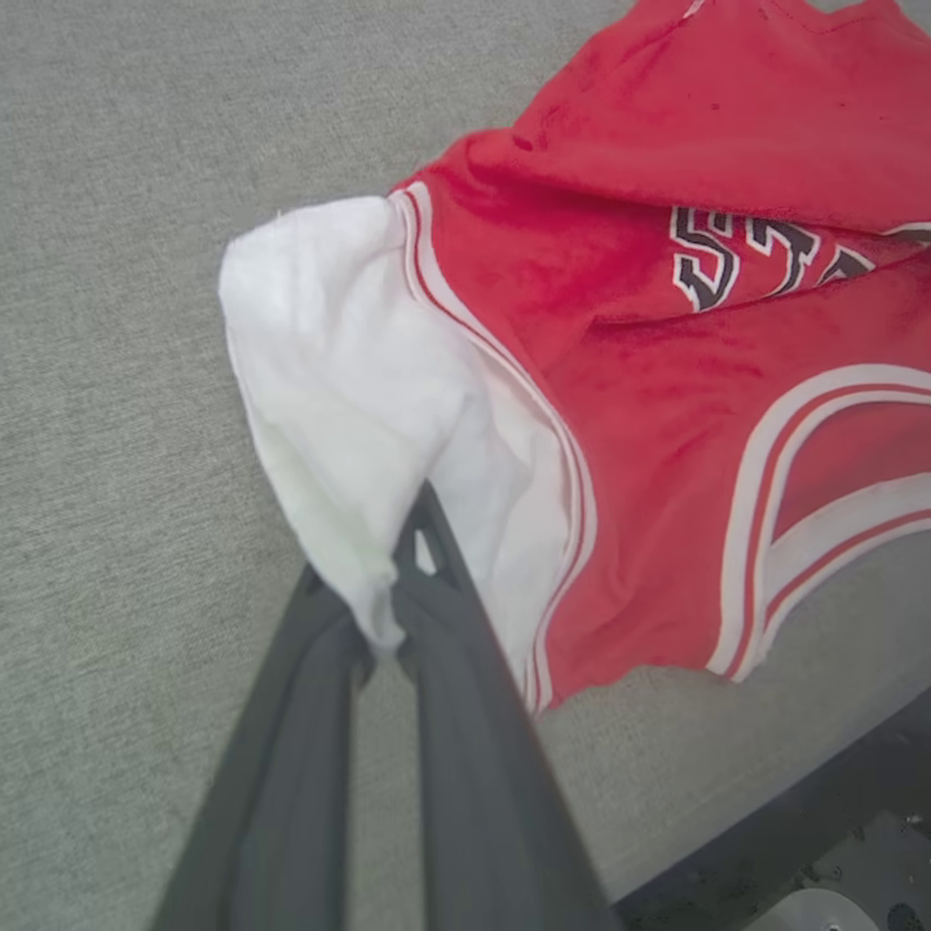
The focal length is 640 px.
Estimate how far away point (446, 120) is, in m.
0.245
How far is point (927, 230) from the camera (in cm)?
23.7
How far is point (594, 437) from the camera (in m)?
0.205
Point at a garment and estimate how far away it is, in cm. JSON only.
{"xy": [727, 321], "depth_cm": 22.9}
